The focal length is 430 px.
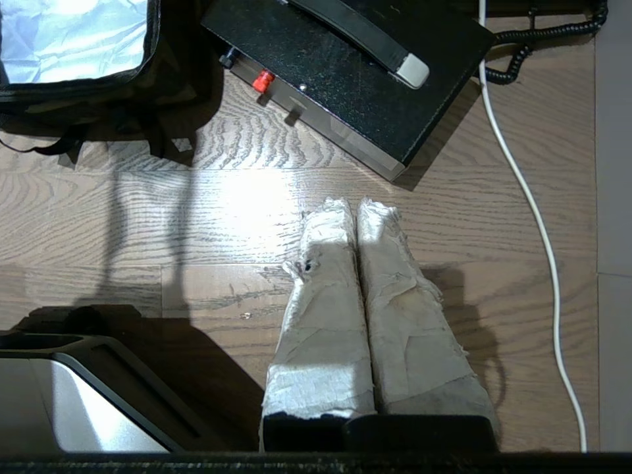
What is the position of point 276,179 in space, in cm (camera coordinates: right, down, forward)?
(-5.3, -7.8, 58.0)

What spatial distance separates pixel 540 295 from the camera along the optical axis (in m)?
0.571

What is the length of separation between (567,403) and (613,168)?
322mm

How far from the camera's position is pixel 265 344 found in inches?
23.21

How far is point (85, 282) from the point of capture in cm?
59.6

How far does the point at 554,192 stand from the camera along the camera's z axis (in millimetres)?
561

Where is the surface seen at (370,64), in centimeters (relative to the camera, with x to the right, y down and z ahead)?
(5.5, -17.3, 42.7)

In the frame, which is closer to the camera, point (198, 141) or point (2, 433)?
point (2, 433)

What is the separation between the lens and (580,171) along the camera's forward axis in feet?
1.830

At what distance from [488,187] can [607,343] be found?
0.840ft

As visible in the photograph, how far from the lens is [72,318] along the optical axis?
1.655 feet

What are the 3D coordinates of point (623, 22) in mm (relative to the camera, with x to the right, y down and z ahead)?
(360, -252, 493)

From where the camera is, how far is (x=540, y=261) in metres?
0.568

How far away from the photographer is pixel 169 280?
23.27 inches

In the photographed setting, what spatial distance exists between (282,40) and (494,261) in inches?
15.19

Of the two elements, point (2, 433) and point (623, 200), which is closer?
point (2, 433)

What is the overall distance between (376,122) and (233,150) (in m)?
0.230

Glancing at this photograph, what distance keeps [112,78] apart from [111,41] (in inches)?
7.93

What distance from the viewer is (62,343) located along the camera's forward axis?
37.6 centimetres

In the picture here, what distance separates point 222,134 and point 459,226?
1.127ft
